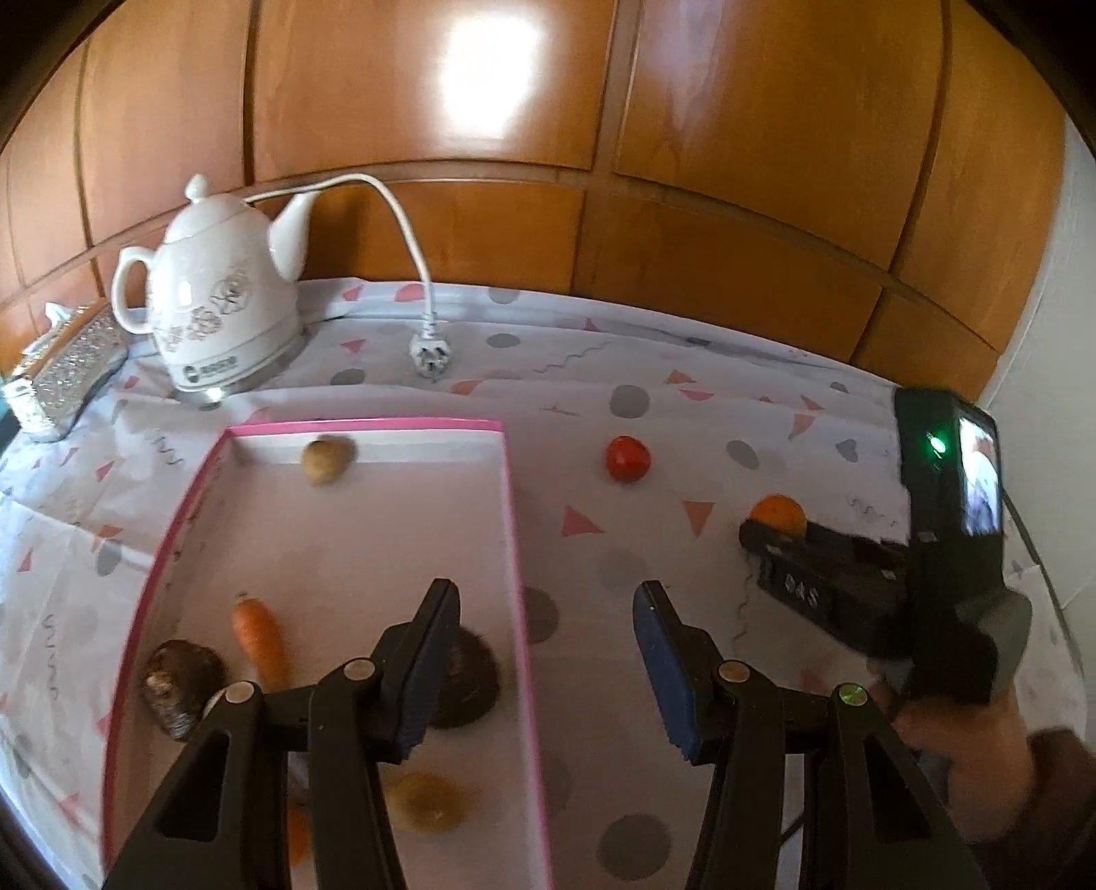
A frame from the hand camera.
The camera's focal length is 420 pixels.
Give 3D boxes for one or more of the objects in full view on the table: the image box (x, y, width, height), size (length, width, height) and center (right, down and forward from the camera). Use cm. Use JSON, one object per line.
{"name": "red tomato", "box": [605, 435, 46, 48], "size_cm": [2.8, 1.9, 2.0], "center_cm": [4.9, 1.1, 26.1]}

